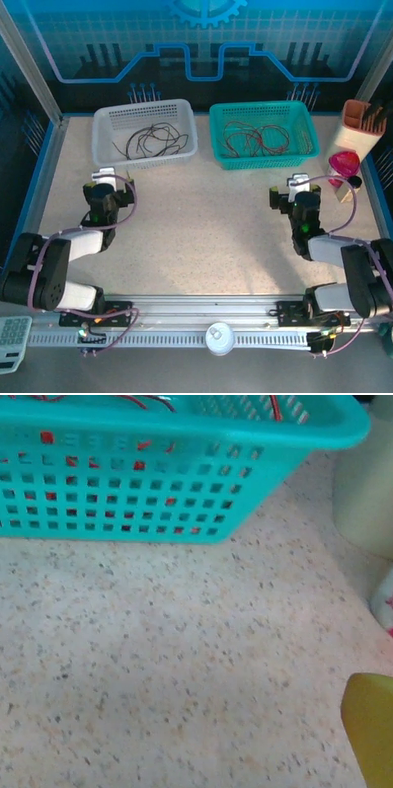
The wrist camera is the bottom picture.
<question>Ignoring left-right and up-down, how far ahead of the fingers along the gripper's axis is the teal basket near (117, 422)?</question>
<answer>9.0cm</answer>
